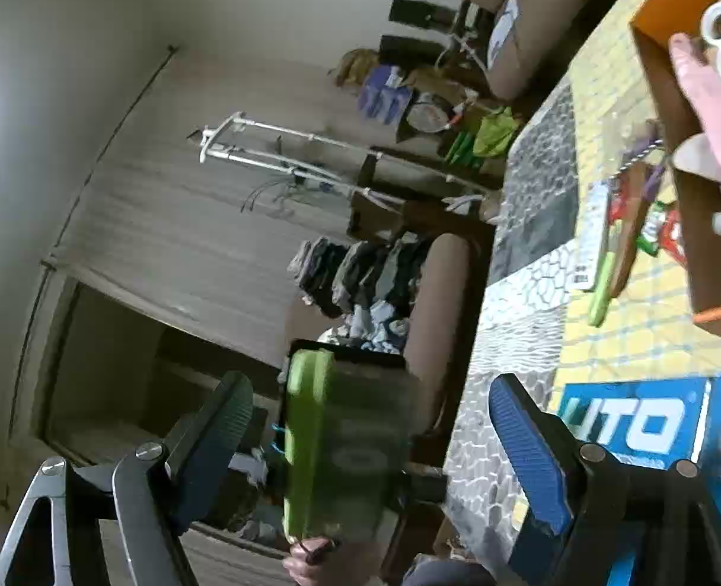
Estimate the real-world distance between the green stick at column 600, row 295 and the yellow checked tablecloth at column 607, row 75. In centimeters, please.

Approximately 34.8 cm.

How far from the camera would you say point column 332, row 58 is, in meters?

I'd estimate 2.084 m.

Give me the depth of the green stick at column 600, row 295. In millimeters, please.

Its depth is about 334 mm.

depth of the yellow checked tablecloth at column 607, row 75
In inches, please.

It's roughly 15.0 in from the lens.

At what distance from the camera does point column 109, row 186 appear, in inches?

Maybe 74.6 in.

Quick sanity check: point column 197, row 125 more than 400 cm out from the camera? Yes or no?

no

